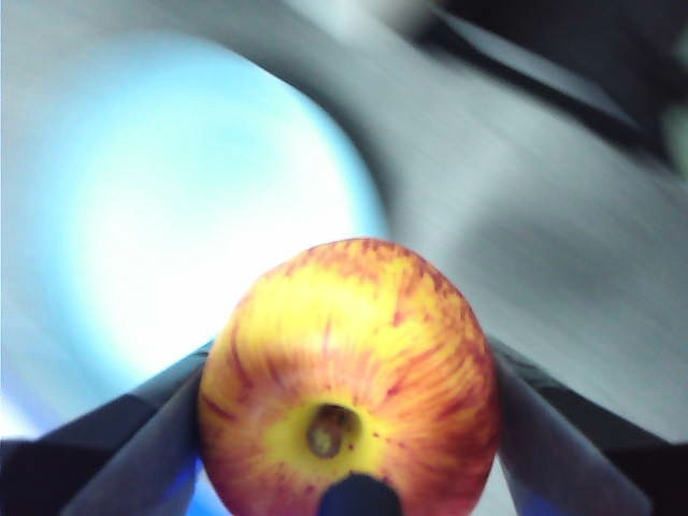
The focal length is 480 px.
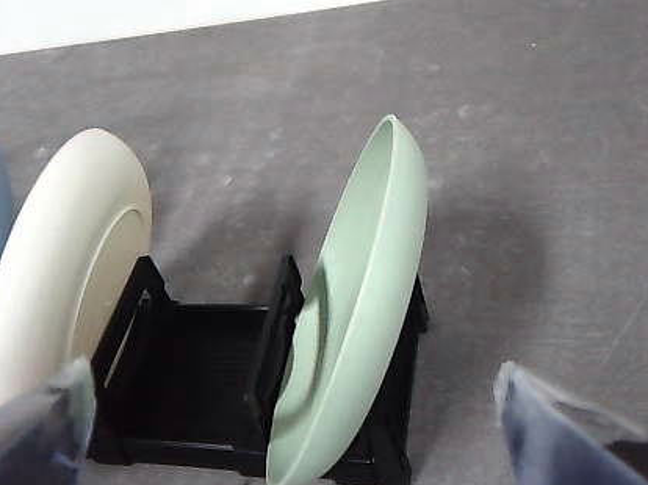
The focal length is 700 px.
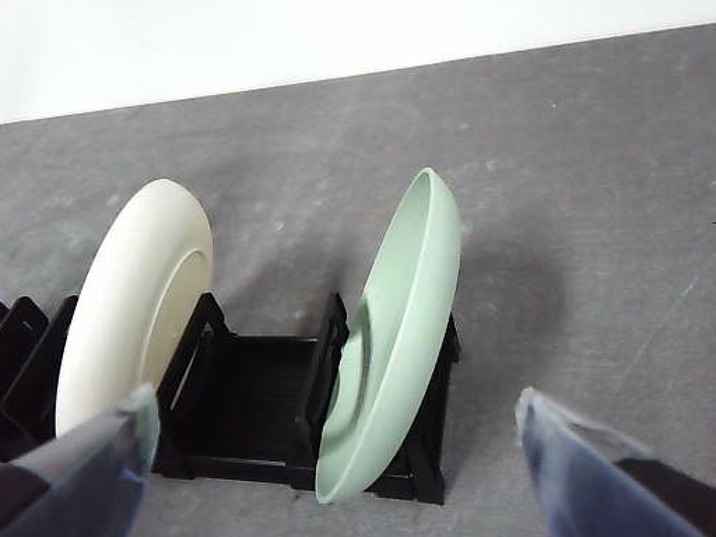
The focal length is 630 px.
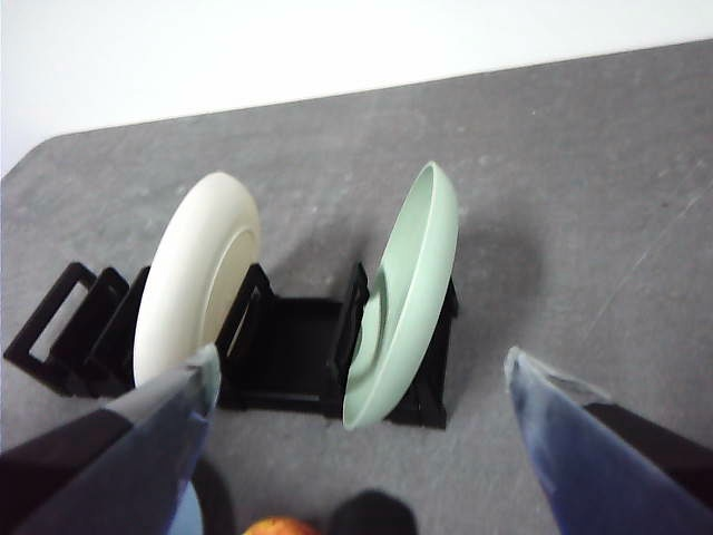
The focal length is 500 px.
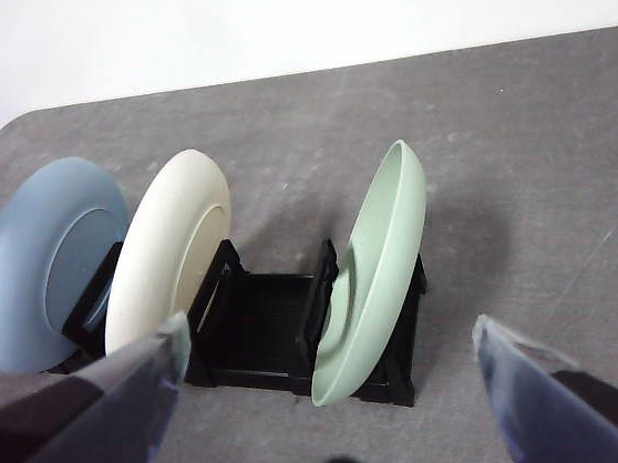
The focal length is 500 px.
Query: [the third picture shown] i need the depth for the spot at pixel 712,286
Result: 17.5 inches
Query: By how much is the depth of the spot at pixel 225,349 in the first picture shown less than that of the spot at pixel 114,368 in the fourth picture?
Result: 14.3 inches
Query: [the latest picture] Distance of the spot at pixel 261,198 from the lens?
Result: 24.2 inches
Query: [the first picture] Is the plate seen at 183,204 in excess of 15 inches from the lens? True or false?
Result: false
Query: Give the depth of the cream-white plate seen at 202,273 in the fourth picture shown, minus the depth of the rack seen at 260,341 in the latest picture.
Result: -5.0 inches
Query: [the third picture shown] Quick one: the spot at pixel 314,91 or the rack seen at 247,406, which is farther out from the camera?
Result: the spot at pixel 314,91
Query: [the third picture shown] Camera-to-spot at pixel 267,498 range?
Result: 16.4 inches
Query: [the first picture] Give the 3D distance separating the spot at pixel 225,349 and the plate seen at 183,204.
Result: 7.3 inches
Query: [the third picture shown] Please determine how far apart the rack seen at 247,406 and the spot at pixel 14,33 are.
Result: 25.5 inches
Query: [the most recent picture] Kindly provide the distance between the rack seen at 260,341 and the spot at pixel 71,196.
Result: 8.2 inches
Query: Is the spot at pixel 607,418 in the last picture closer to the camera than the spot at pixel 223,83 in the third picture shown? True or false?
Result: true
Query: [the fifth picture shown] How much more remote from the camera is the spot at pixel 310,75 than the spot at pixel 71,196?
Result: 13.2 inches
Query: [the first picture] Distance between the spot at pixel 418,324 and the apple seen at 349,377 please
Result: 0.6 inches
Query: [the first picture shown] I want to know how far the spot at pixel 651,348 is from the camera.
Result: 8.3 inches
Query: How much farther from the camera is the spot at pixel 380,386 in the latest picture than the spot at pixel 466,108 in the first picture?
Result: 5.7 inches
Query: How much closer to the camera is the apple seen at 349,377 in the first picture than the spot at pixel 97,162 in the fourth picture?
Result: 29.7 inches
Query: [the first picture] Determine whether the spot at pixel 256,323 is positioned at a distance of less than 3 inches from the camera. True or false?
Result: false
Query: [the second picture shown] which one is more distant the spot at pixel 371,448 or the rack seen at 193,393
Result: the rack seen at 193,393
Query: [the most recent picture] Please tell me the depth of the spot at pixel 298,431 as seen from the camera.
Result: 15.8 inches
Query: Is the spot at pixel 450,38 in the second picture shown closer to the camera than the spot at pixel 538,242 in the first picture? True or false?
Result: false
